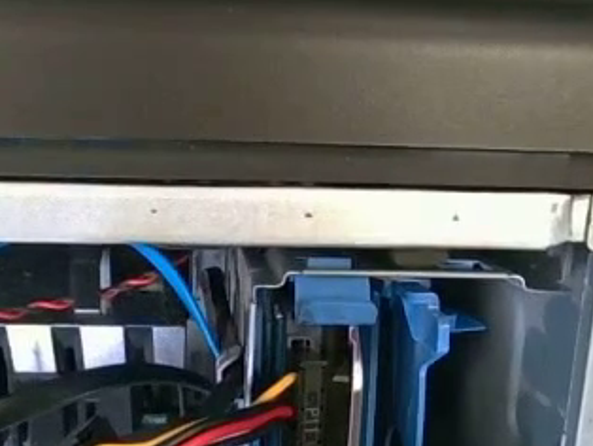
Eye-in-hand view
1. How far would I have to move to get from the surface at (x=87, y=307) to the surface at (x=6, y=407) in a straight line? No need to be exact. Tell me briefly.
About 4 cm apart.
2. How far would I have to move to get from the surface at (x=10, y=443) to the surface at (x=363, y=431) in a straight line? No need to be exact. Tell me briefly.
About 11 cm apart.
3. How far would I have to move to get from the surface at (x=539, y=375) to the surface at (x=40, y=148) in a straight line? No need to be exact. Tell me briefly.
About 13 cm apart.
